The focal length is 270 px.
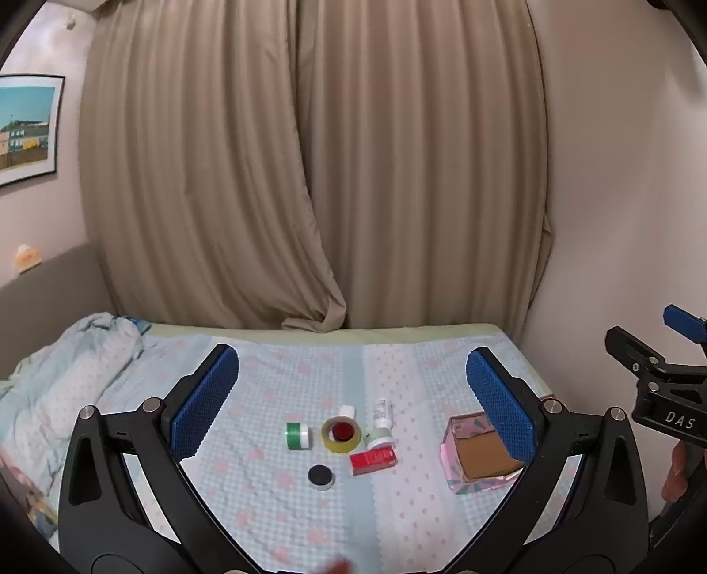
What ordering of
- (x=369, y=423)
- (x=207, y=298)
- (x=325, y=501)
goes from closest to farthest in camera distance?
(x=325, y=501) < (x=369, y=423) < (x=207, y=298)

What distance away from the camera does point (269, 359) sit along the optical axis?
34.64 inches

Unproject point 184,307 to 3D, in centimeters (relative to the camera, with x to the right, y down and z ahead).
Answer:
(-79.5, 17.0, 109.0)

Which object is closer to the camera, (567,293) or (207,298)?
(567,293)

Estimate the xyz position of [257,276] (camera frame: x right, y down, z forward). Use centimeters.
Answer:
(-37.1, 2.0, 100.5)

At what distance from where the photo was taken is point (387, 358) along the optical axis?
0.889 meters

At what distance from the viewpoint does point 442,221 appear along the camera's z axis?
0.988 metres

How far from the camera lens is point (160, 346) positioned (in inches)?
35.02

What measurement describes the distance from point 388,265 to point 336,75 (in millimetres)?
756

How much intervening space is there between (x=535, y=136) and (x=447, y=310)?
2.737ft

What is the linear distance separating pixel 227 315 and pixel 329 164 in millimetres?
747

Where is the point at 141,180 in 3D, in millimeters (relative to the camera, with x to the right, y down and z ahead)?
(-913, -388, 859)

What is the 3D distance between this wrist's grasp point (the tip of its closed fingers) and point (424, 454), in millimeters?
604

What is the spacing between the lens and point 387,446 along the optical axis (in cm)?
53.8

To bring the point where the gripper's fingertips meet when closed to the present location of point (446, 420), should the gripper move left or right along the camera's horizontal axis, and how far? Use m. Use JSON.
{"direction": "right", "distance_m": 0.253}

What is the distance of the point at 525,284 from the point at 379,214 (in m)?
0.675

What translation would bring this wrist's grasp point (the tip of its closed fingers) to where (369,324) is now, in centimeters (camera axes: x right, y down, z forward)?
(6.5, 18.9, 99.4)

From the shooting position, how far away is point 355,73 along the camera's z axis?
2.571 ft

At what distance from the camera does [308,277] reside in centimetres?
100.8

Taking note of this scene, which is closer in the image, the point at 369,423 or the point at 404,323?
the point at 369,423

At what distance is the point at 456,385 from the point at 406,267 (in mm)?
482

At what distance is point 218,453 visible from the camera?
1.674ft

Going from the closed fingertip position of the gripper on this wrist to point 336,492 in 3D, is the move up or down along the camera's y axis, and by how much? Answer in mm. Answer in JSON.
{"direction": "down", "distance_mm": 453}

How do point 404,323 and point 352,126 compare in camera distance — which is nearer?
point 352,126

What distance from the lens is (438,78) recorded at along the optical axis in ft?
2.563

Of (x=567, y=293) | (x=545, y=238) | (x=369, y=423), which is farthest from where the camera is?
(x=545, y=238)

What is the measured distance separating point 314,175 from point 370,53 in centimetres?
51.3
